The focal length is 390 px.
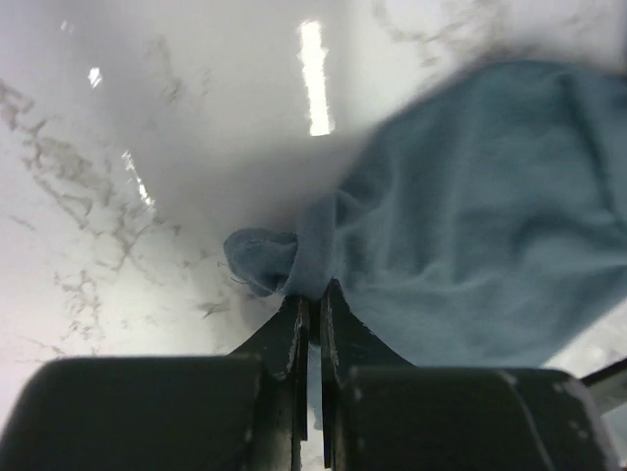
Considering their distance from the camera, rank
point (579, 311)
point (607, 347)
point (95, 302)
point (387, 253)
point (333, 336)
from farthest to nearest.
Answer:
point (607, 347), point (579, 311), point (387, 253), point (95, 302), point (333, 336)

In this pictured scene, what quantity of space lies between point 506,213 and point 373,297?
80mm

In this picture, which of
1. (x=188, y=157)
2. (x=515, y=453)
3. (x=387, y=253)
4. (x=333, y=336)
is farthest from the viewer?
(x=387, y=253)

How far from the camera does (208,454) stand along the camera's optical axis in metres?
0.03

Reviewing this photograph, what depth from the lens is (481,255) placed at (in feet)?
0.64

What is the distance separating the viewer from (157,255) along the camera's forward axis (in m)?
0.15

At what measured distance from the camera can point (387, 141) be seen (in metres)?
0.15

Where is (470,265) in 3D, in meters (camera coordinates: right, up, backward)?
(0.080, -0.015, -0.193)

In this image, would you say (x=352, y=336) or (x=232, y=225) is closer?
(x=352, y=336)

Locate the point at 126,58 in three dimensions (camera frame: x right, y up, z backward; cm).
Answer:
(-5.4, 5.1, -11.0)

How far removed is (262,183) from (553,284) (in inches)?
7.37

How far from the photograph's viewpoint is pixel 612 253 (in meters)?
0.22

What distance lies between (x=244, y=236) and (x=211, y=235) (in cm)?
1.3

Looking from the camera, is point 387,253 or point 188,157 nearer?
point 188,157

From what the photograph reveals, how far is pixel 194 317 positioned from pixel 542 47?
188mm

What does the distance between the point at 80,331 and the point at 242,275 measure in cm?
7.1

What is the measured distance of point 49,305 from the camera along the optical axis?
14.8 centimetres

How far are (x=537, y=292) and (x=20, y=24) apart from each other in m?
0.26

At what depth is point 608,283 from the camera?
23.9cm

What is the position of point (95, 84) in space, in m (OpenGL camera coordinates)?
(-0.063, 0.044, -0.112)

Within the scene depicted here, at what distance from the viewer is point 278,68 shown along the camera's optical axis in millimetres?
126

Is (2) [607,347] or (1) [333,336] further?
(2) [607,347]

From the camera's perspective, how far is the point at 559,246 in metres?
0.21
